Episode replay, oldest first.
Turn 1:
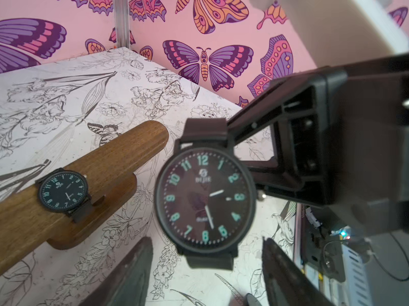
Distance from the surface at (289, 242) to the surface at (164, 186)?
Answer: ~0.323 meters
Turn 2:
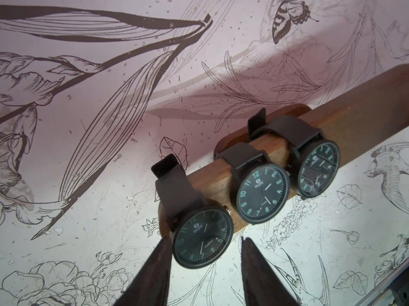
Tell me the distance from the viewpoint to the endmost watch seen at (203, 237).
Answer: ~0.101 meters
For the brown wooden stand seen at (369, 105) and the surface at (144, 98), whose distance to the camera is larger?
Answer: the surface at (144, 98)
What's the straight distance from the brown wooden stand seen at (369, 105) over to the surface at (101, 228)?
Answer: ~0.262 meters
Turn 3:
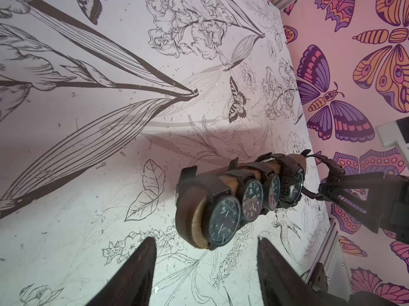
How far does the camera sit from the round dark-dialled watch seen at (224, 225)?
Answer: ~0.148 meters
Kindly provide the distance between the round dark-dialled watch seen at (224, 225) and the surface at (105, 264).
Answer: ~0.118 meters
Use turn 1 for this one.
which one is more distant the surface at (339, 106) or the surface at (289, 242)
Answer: the surface at (289, 242)
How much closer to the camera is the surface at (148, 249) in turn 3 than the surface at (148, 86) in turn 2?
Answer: 0.093 meters
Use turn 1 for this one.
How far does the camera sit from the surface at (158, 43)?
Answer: ~0.632 meters
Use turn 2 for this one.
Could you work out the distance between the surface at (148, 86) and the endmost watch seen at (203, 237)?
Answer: ~0.146 meters
